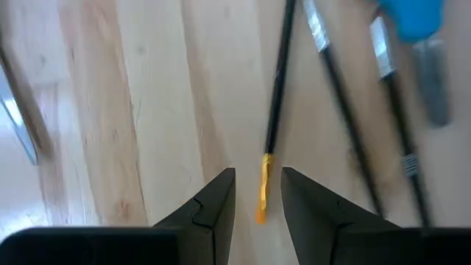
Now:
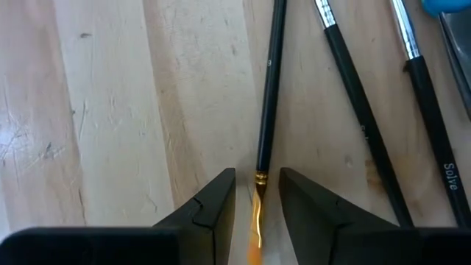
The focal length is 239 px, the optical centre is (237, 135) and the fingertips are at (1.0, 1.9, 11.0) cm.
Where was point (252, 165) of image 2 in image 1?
[261, 148]
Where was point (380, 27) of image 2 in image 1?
[365, 44]
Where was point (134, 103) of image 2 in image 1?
[176, 100]
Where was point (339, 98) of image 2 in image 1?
[330, 102]
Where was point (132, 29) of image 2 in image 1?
[175, 46]
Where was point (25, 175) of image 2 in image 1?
[99, 151]
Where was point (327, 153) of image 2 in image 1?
[318, 143]
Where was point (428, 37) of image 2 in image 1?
[403, 56]
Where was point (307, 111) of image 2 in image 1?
[304, 110]
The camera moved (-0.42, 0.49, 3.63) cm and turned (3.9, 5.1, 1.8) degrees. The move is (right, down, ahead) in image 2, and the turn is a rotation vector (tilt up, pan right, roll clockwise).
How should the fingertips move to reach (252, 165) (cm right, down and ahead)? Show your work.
Match in image 1: (261, 148)
Lens distortion: small, but the shift is too small to rely on once the turn is undone
Estimated depth ≈ 10.6 cm
Right of the camera = (x - centre x) · depth / focal length = (252 - 237) · 10.6 / 239 = 0.7 cm
Down from the camera = (y - centre y) · depth / focal length = (165 - 135) · 10.6 / 239 = 1.3 cm
Offset = (right, down, depth) - fingertips = (0.7, 1.3, 10.6) - (1.0, 1.9, 11.0) = (-0.3, -0.6, -0.4) cm
Between the fingers? yes
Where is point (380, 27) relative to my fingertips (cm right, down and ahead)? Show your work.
Match in image 1: (365, 44)
Lens distortion: small
Without the rotation = (365, 44) rotated by (-3.9, -5.1, -1.8) degrees = (334, 62)
Parallax in x = 334 - 380 = -46 px
Pixels from centre = 334 - 237 = 97 px
Depth = (focal length · move right - pixels from centre · move ahead) / parallax = (239 · (-0.42) - 97 · 3.63) / (-46) = (-100.38 - 352.11) / (-46) = -452.49 / (-46) = 9.8 cm
Right of the camera = (x - centre x) · depth / focal length = (380 - 237) · 9.8 / 239 = 5.9 cm
Down from the camera = (y - centre y) · depth / focal length = (27 - 135) · 9.8 / 239 = -4.4 cm
Offset = (right, down, depth) - fingertips = (5.9, -4.4, 9.8) - (1.0, 1.9, 11.0) = (4.9, -6.3, -1.2) cm
Between the fingers? no
